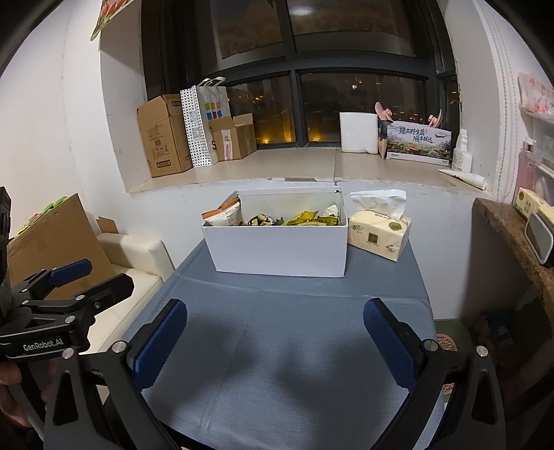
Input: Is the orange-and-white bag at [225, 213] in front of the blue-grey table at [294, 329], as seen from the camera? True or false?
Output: false
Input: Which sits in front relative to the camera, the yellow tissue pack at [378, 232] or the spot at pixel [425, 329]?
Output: The spot at pixel [425, 329] is closer to the camera.
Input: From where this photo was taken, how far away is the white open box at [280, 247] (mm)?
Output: About 399 mm from the camera.
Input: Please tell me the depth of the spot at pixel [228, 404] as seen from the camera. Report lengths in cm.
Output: Somewhere near 22.5 cm.
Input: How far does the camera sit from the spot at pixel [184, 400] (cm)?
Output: That's 22.7 cm.
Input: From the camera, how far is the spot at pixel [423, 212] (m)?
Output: It's 0.508 m away.
